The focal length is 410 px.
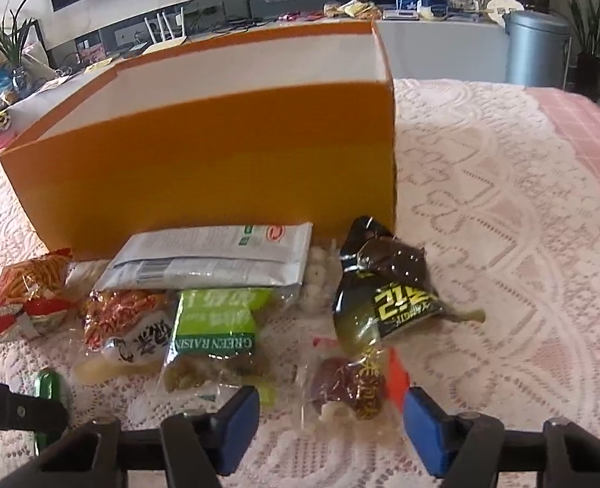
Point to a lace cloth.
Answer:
(531, 268)

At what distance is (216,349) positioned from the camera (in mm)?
187

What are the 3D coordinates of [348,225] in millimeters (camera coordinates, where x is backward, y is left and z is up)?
(-270, -32, 12)

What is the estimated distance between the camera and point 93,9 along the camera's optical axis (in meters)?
1.691

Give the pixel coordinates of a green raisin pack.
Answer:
(215, 334)

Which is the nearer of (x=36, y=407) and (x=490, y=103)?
(x=36, y=407)

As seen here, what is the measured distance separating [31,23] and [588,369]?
2607mm

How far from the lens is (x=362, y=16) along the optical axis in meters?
1.553

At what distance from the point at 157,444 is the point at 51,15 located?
247.3 cm

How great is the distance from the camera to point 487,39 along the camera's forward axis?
1438mm

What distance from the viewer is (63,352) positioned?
24.9 centimetres

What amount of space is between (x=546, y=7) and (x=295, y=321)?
210.1 centimetres

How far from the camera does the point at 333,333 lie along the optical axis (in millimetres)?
225

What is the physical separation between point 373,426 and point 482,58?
1.743 metres

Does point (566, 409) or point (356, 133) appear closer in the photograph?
point (566, 409)

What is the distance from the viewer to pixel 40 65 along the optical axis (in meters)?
1.809

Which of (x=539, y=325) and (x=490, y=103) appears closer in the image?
(x=539, y=325)

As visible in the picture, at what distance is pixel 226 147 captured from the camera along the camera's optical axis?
9.55 inches

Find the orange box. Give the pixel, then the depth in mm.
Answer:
[229,136], 238 mm

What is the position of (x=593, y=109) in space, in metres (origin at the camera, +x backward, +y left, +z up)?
(-0.458, -0.408, 0.210)

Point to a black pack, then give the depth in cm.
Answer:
(383, 285), 21.3 cm
